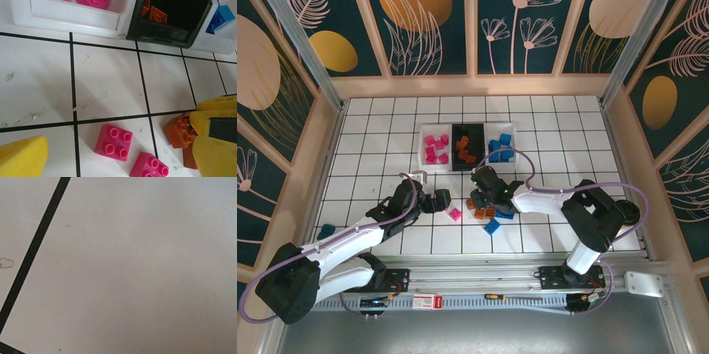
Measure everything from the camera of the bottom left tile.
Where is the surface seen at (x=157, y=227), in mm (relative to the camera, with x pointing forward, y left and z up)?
(128, -14, 13)

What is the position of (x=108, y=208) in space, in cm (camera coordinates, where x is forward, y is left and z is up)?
(13.3, 0.4, 2.1)

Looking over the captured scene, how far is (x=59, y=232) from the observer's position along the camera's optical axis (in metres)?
0.13

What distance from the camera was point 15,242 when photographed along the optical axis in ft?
0.44

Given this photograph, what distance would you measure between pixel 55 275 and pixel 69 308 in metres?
0.01

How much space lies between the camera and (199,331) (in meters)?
0.12

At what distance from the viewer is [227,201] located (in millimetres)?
128

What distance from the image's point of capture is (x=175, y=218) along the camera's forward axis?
129mm

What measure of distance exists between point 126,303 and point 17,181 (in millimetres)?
66

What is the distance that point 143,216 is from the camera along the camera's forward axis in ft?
0.43

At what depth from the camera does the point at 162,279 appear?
0.12 m

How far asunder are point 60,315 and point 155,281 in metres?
0.04

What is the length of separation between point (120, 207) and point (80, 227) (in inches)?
0.65

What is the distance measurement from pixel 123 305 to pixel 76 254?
0.087 feet

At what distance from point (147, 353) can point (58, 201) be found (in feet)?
0.22

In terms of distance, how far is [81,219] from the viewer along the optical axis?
0.437 ft

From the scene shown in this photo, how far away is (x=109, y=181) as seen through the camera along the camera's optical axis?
135 mm

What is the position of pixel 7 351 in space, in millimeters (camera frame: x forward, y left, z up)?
(124, 42, -32)
